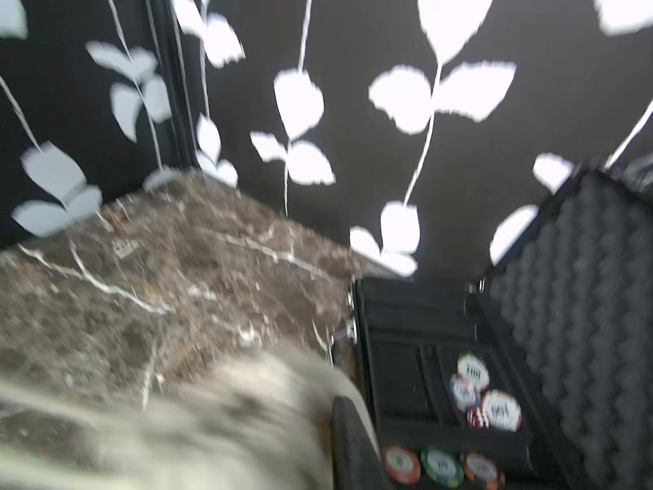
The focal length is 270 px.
### For this image, determine the depth of the spot at pixel <232, 41>. In cm, please.
48.4 cm

### What distance separates the spot at pixel <515, 32> from the camera in cm?
31.9 cm

### Depth to the spot at pixel <39, 451>, please. In cm, please.
24.2 cm

### Distance of the spot at pixel <143, 247> relative to the spot at pixel <39, 451> in cm?
27.6 cm

### Which one is more distant from the lens: the spot at pixel <242, 37> or the spot at pixel <5, 294>?
the spot at pixel <242, 37>

### From the camera, how far is the spot at pixel <123, 91> in cm?
50.8 cm

### How far does the spot at pixel <143, 247> lie from the point of view of this shot in cm?
44.5 cm

